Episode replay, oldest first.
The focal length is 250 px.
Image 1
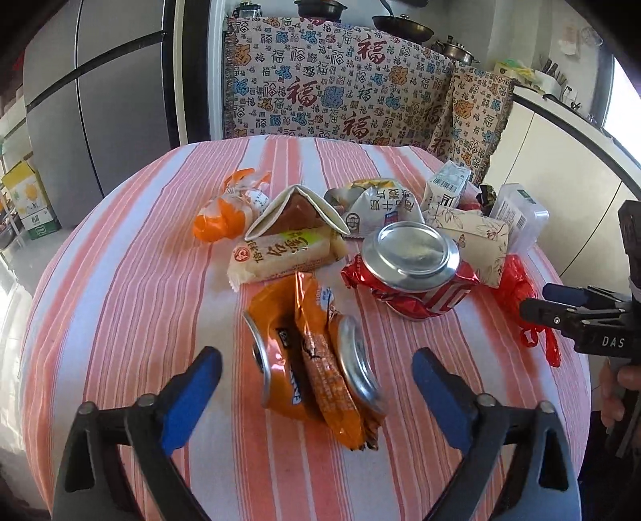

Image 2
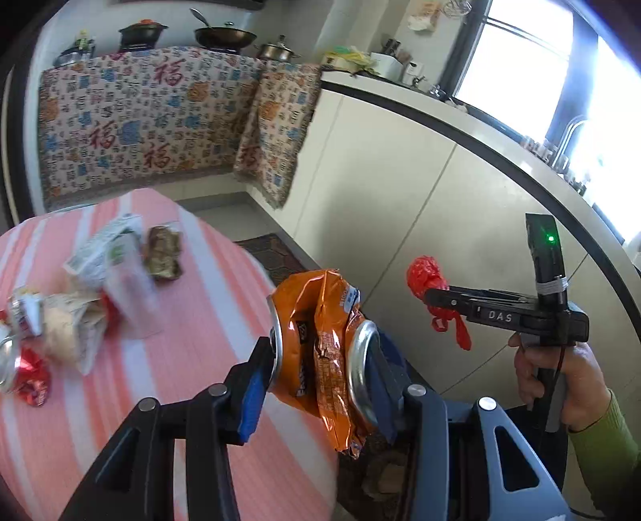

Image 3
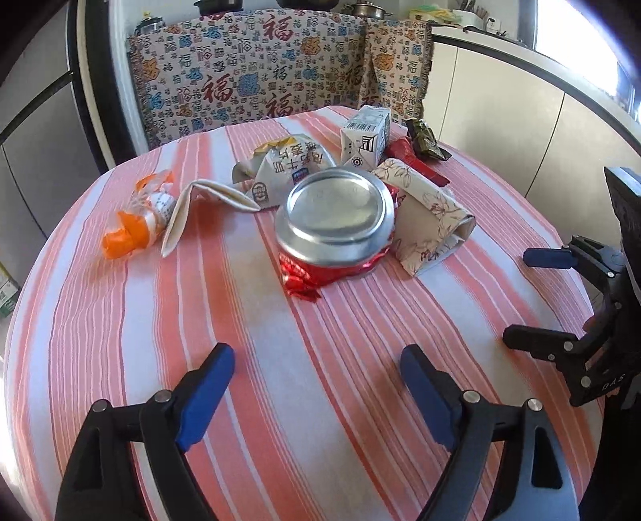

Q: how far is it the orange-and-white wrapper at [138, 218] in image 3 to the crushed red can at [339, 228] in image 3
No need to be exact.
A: About 14 cm
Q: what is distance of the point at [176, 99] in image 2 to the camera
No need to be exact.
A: About 63 cm
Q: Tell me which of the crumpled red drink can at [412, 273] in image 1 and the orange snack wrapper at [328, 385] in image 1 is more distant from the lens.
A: The crumpled red drink can
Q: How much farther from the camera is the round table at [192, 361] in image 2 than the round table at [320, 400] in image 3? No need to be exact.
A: 10 cm
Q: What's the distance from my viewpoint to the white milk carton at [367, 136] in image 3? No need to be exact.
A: About 20 cm
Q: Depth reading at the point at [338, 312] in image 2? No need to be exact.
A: About 11 cm
